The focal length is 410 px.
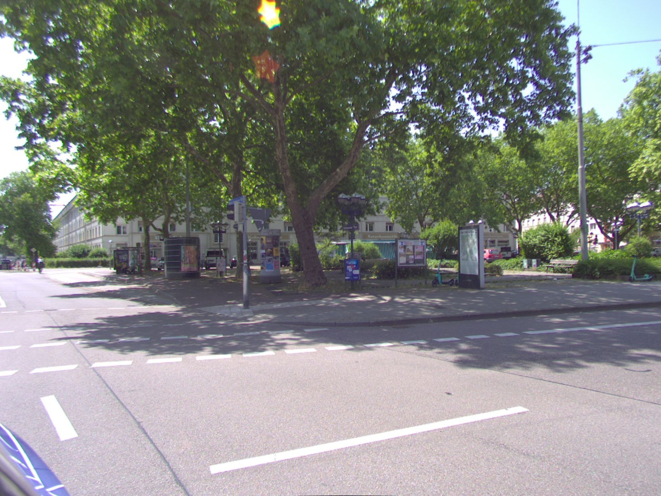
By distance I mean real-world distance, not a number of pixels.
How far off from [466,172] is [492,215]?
23.6 metres

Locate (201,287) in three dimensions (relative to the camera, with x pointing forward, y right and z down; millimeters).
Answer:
(21120, -6483, 1963)

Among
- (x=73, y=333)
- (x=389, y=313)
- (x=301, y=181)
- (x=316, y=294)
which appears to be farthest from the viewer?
(x=301, y=181)

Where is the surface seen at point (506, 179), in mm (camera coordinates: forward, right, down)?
(48518, 21183, -7991)

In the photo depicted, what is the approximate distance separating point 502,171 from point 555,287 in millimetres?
42304

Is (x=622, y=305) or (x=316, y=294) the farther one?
(x=316, y=294)

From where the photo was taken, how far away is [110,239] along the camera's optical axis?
68267 mm

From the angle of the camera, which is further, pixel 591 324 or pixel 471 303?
pixel 471 303

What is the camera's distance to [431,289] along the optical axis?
15.8 m

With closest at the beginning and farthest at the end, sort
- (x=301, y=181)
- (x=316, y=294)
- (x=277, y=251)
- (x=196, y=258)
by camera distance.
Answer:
(x=316, y=294)
(x=277, y=251)
(x=301, y=181)
(x=196, y=258)

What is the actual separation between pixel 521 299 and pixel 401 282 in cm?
705

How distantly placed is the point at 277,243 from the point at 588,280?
15.2 meters

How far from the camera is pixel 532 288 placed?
50.6ft

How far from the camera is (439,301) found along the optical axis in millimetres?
12610

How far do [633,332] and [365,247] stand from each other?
26.9 m

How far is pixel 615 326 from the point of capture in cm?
855

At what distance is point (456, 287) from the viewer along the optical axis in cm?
1657

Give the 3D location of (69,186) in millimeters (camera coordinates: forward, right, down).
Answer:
(33166, -20373, -4657)

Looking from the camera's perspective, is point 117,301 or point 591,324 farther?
point 117,301

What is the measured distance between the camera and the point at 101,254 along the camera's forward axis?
6275cm

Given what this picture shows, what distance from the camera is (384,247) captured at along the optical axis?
1492 inches

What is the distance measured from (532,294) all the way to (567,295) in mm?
1071

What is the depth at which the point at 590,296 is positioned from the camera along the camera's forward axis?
13.1m
